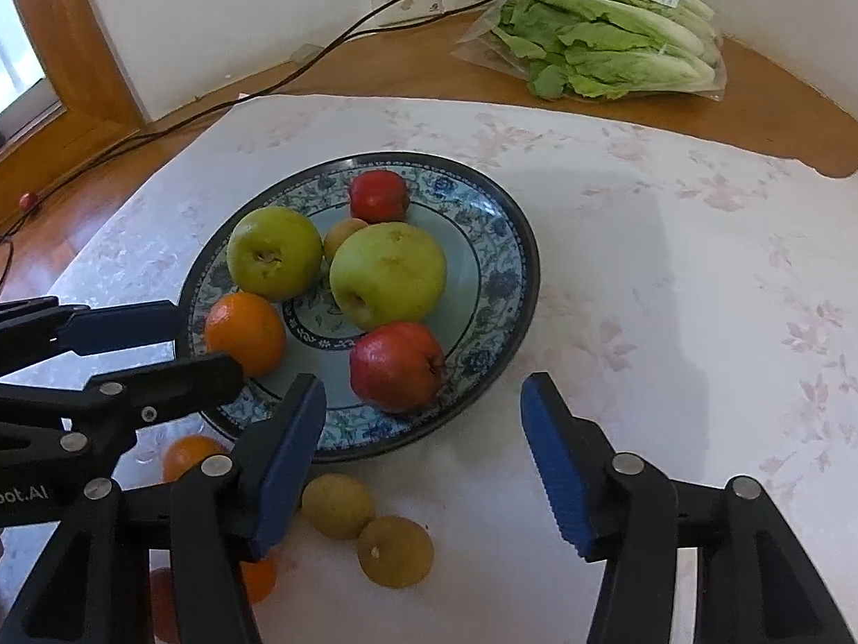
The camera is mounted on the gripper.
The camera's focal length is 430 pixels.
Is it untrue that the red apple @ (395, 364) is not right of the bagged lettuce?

no

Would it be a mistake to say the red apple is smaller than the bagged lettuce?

no

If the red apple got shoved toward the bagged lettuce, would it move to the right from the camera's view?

yes

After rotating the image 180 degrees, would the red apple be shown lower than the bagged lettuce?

no

